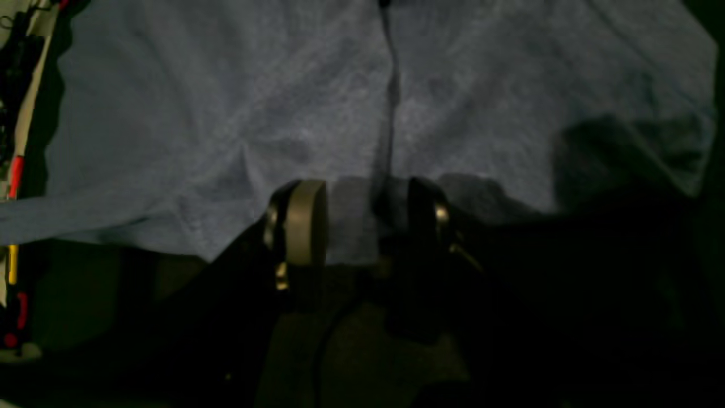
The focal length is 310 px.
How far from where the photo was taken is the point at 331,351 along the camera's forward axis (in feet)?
0.54

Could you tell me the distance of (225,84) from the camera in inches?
9.44

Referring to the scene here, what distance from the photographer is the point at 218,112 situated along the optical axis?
0.776ft

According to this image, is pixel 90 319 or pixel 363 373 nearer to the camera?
pixel 363 373

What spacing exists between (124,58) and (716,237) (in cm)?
47.3

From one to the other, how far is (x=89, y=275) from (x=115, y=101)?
18.5 cm

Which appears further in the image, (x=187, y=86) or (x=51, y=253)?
(x=51, y=253)

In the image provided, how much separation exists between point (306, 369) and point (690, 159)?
187 mm

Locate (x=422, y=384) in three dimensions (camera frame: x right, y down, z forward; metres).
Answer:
(0.027, 0.082, 0.141)

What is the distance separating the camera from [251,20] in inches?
9.20

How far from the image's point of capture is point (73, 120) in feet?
1.21

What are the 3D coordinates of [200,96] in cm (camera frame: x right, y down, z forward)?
(-13.2, -8.7, 25.1)

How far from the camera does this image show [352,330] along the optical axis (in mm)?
161

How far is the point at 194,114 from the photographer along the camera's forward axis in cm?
24.8

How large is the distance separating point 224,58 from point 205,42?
0.03 m

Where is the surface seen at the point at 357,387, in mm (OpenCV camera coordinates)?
(-3, 92, 155)

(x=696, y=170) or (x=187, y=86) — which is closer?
(x=696, y=170)

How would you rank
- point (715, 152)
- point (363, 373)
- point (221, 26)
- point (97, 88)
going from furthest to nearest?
1. point (97, 88)
2. point (221, 26)
3. point (363, 373)
4. point (715, 152)

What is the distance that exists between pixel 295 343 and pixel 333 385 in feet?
0.10

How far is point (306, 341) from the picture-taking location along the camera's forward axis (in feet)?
0.57

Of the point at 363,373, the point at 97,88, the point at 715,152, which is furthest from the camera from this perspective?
the point at 97,88

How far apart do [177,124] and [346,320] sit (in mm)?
207

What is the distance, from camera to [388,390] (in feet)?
0.49
